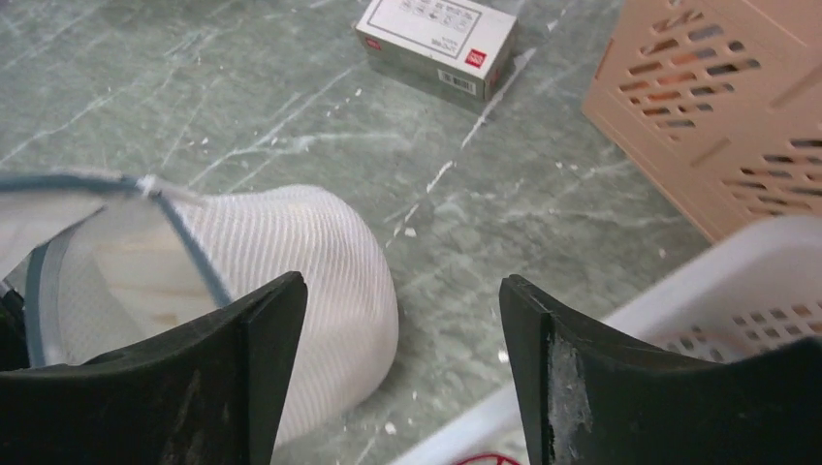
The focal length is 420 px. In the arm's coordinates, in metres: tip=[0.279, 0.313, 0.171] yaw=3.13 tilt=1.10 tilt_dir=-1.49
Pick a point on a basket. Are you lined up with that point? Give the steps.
Basket: at (703, 99)
Going straight down, the gripper lands at: (451, 304)
Error right in the image: about 0.138 m
Error up in the image: about 0.095 m
Image right, in the arm's axes = (cos(yaw), sin(yaw)) = (cos(3.13), sin(3.13)) = (-1.000, 0.012)
Image up, in the arm's axes = (-sin(yaw), cos(yaw)) = (-0.012, -1.000)
Move = error right * image right + error up * image up = 0.138 * (-1.000, 0.012) + 0.095 * (-0.012, -1.000) = (-0.139, -0.093) m
New position = tip + move = (0.279, 0.313) + (-0.139, -0.093) = (0.140, 0.220) m
Length of the move = sqrt((-0.139)^2 + (-0.093)^2) = 0.167 m
Lined up (within 0.02 m)? 0.167 >= 0.02, so no
